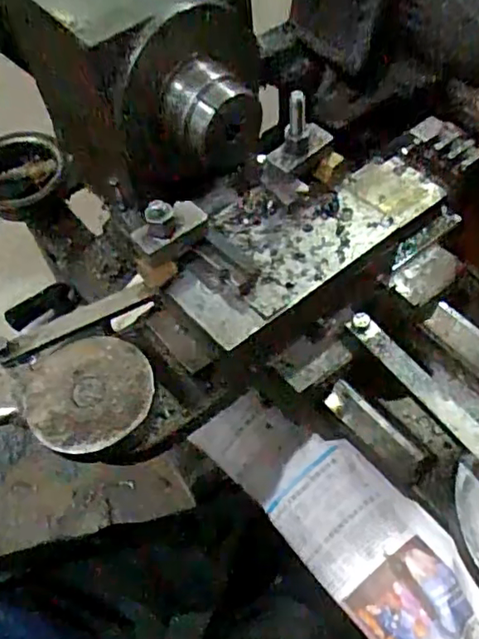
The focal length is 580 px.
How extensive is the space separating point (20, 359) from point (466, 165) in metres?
0.420

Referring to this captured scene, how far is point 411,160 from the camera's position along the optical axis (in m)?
0.574

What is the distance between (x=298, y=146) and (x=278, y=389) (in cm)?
18.7

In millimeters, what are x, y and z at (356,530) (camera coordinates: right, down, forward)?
(105, 188, 498)

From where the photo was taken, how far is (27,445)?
143.8 cm

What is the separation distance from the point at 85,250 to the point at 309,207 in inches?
14.96

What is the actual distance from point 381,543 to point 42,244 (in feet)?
1.918

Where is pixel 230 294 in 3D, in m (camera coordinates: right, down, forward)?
(-0.007, -0.017, 0.449)

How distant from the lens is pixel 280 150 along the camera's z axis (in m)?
0.478

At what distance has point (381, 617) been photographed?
46.7cm

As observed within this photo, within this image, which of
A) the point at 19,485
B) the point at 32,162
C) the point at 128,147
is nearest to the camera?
the point at 128,147

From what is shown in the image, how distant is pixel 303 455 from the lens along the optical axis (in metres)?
0.545

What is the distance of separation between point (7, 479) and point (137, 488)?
13.83 inches

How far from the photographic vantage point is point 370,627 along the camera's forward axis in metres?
0.475

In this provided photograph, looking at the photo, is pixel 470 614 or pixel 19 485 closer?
pixel 470 614

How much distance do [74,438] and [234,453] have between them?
195 mm

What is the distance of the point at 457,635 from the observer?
0.439 metres

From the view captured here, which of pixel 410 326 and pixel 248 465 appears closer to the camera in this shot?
pixel 410 326

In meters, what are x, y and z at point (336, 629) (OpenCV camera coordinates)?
(0.090, 0.286, 0.504)

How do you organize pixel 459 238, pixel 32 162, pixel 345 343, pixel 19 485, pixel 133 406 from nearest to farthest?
pixel 133 406, pixel 345 343, pixel 459 238, pixel 32 162, pixel 19 485

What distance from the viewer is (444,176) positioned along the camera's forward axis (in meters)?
0.555

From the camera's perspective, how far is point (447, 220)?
1.799ft

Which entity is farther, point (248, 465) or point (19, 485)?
point (19, 485)
